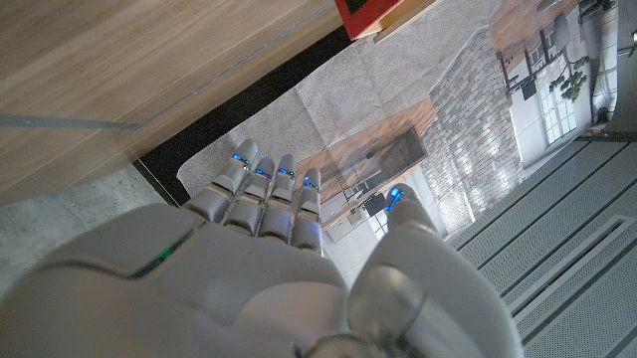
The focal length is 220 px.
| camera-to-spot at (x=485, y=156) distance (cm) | 84.6 |
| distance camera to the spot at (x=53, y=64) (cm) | 17.3 |
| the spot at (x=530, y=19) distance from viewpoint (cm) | 76.4 |
